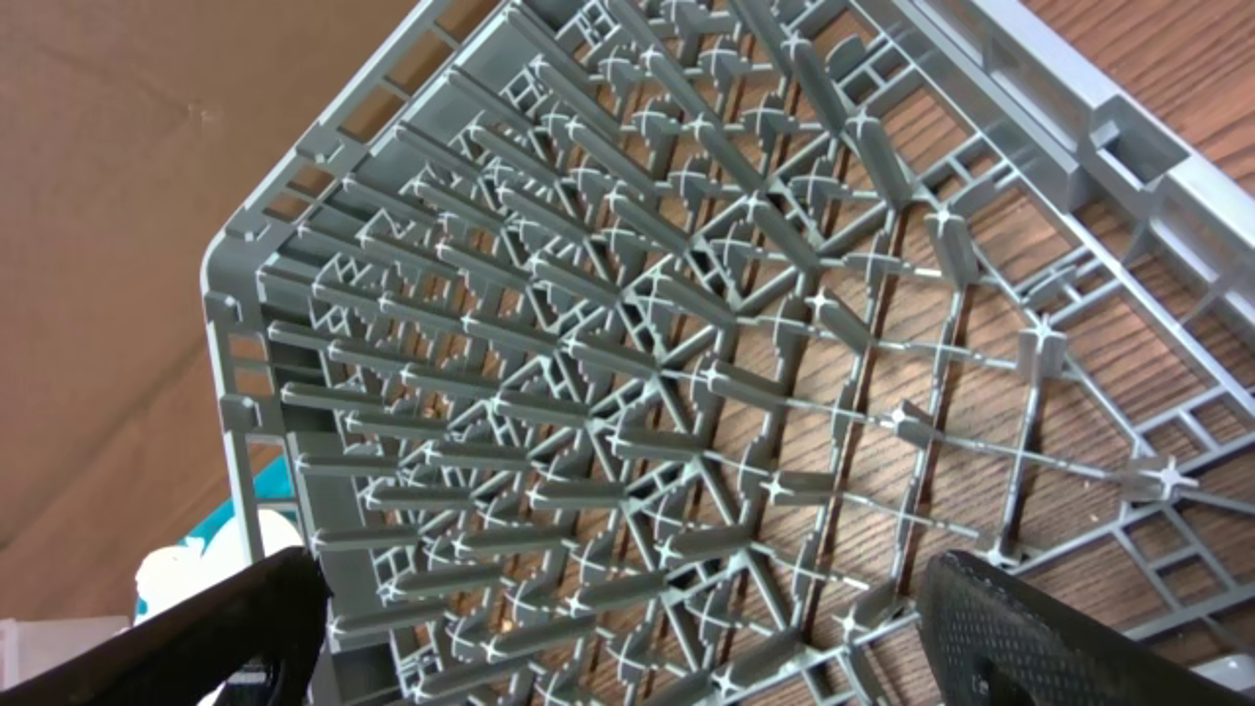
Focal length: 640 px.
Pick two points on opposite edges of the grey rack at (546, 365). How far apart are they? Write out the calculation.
True size ≈ 56.5 cm
Opposite edges: (212, 352), (1212, 352)
Size in pixels = 1212 - 212 = 1000 px
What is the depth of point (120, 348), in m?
0.637
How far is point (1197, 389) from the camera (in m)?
0.242
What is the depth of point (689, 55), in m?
0.399
